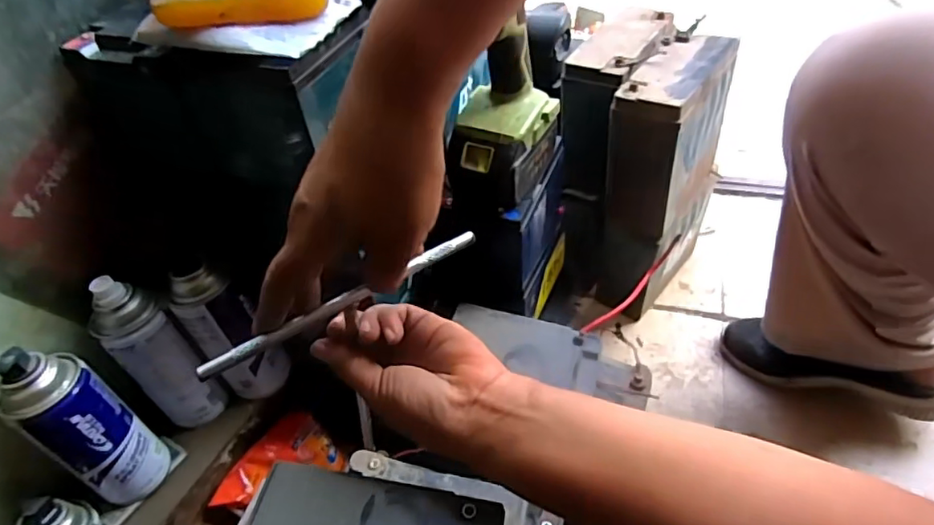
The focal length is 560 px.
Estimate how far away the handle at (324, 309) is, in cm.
33.7
